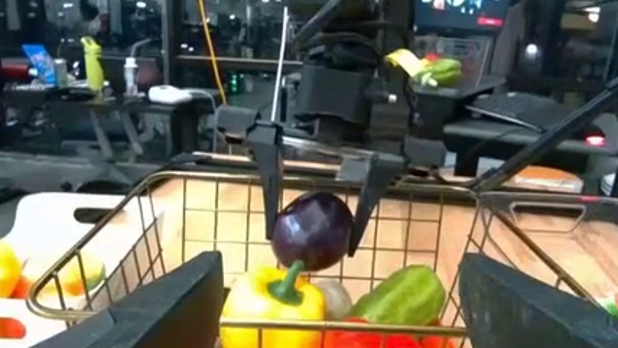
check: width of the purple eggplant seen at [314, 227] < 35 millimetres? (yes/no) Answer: No
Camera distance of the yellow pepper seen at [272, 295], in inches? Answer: 12.5
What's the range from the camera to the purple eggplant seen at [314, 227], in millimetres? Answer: 344
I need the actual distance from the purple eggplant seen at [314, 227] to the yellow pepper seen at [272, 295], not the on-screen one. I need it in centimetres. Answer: 5.9
